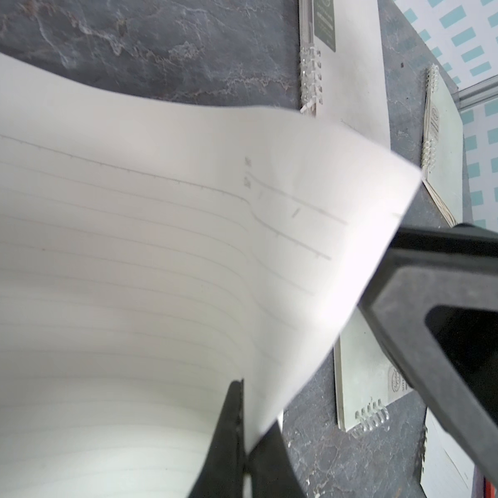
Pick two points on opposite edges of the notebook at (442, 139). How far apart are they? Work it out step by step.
Actual span: about 22.5 cm
Edge pixels: (441, 214), (443, 79)
Span in the image = sqrt((443 - 441)^2 + (214 - 79)^2) = 135 px
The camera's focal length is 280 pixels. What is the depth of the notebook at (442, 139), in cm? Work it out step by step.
Depth = focal length * actual span / span in the image = 280 * 22.5 / 135 = 46.7 cm
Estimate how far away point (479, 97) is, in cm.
60.6
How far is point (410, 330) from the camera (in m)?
0.068
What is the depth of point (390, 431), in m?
0.264
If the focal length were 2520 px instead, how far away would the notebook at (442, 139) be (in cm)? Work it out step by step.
Depth = focal length * actual span / span in the image = 2520 * 22.5 / 135 = 420.0 cm
